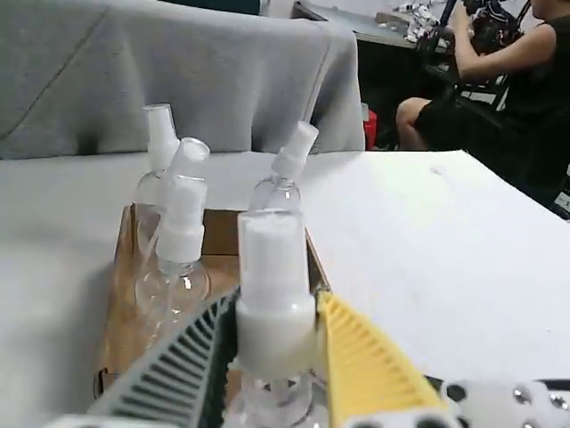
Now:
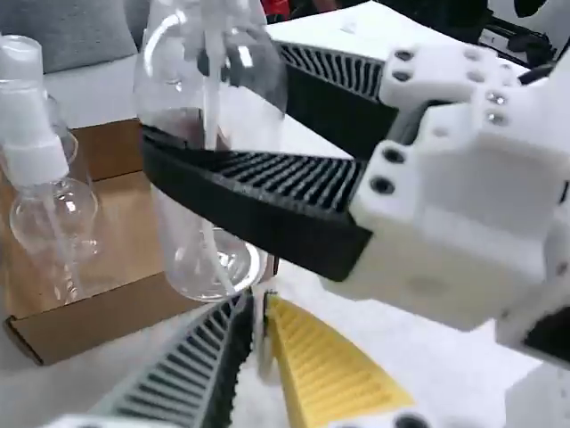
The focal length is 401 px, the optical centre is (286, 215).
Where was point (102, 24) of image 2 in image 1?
[231, 125]
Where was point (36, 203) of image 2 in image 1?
[163, 275]
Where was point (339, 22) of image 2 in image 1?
[430, 163]
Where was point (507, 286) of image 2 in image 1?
out of view
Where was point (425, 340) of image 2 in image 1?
out of view
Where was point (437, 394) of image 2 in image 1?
out of view
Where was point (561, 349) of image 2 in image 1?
out of view
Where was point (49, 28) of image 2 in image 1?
[189, 119]
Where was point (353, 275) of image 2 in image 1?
out of view
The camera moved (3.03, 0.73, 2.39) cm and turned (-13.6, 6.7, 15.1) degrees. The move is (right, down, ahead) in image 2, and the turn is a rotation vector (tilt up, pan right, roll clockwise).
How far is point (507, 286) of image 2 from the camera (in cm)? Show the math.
Same point in image 1: out of view, so can't triangulate
Depth ≈ 8.4 cm
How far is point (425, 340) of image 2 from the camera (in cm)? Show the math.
Same point in image 1: out of view, so can't triangulate
Depth ≈ 27.1 cm
